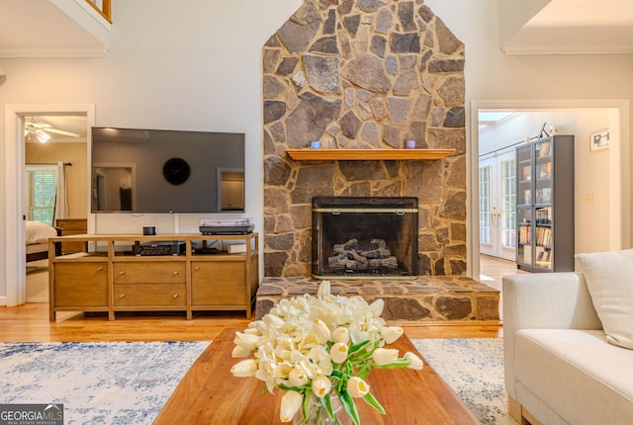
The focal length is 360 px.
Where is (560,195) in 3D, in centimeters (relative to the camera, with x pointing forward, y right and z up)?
(445, 300, 21)

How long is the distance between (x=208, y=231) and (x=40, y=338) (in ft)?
4.56

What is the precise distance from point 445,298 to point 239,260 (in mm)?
1730

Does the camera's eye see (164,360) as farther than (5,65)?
No

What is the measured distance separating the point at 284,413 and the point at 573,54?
4.31m

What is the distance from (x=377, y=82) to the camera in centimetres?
352

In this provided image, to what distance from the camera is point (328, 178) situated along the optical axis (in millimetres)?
3504

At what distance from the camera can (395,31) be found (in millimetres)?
3537

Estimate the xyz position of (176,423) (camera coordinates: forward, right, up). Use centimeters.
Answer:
(90, -35, -53)

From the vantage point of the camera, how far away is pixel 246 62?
350cm

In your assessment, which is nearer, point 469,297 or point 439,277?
point 469,297

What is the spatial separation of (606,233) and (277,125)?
362 cm

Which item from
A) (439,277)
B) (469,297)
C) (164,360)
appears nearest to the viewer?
(164,360)

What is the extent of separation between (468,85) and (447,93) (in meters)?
0.23

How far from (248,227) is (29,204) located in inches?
273

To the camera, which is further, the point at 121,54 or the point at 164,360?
the point at 121,54

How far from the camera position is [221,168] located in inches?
130

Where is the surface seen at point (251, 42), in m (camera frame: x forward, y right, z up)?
(3.50, -0.63, 1.65)

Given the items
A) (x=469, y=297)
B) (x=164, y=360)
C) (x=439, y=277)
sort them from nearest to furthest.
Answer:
(x=164, y=360) < (x=469, y=297) < (x=439, y=277)

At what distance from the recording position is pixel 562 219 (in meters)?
4.44

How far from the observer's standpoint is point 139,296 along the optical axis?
9.99ft

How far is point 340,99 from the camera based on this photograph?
3508mm

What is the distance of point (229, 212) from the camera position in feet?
11.0
